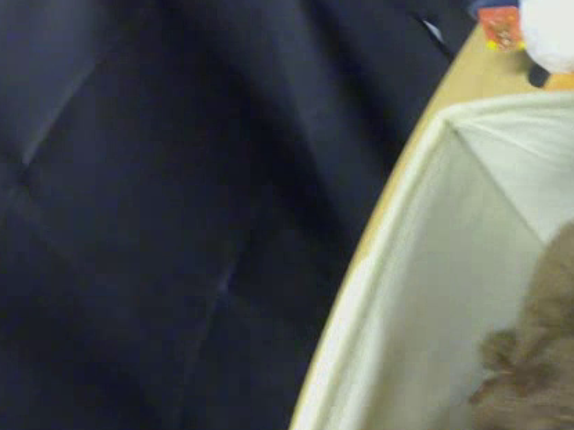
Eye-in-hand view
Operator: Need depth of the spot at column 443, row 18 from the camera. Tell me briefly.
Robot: Approximately 76.9 cm.
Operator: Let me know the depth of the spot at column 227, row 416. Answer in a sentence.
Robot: Its depth is about 73.6 cm.
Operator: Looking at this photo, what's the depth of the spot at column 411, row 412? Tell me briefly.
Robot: 16.9 cm from the camera.
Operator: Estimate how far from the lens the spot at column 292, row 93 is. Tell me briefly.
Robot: Roughly 84.4 cm.
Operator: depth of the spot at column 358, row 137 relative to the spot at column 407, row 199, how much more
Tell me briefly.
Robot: About 69.5 cm further away.
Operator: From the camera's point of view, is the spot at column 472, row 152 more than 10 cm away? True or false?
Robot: true
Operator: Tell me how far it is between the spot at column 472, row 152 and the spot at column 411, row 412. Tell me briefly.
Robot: Just about 13.6 cm.
